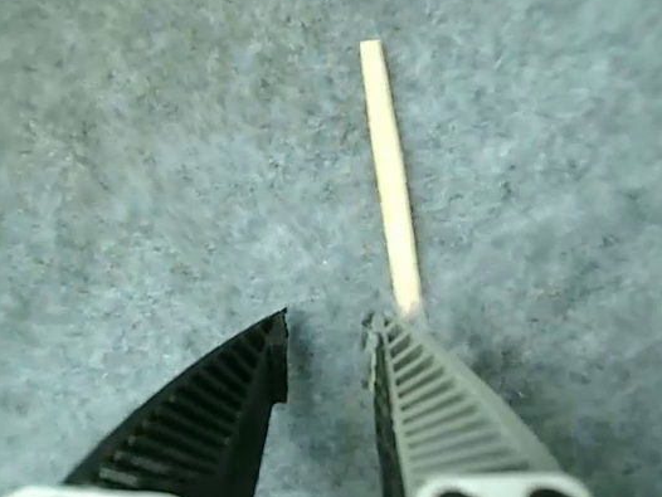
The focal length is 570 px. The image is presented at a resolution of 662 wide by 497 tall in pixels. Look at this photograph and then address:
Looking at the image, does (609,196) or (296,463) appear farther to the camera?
(296,463)

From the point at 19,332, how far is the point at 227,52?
7.6 cm

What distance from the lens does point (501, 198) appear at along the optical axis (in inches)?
4.29

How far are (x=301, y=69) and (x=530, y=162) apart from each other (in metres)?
0.046

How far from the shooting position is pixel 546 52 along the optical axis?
0.102 meters

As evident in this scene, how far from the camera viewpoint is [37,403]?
128 millimetres

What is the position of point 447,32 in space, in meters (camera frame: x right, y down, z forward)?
(0.021, -0.039, 0.102)

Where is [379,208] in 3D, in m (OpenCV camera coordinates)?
(0.009, -0.008, 0.111)

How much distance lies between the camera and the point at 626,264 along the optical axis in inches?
4.37

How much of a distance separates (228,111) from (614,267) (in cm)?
8.0

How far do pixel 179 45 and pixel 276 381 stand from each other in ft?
0.224

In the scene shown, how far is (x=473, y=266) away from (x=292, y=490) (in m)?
0.066

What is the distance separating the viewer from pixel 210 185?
0.369 feet

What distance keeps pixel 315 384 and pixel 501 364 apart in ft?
0.128

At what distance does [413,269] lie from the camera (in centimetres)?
11.2

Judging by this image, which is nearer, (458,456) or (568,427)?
(458,456)

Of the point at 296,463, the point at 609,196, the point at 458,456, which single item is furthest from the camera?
the point at 296,463

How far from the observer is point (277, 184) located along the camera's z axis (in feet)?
0.365

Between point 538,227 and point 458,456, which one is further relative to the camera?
point 538,227

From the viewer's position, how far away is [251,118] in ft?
0.355

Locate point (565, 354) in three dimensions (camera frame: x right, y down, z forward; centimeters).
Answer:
(4.7, 2.1, 11.7)

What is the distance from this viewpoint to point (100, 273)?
11.9cm

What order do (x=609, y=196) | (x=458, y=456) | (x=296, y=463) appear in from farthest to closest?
1. (x=296, y=463)
2. (x=609, y=196)
3. (x=458, y=456)
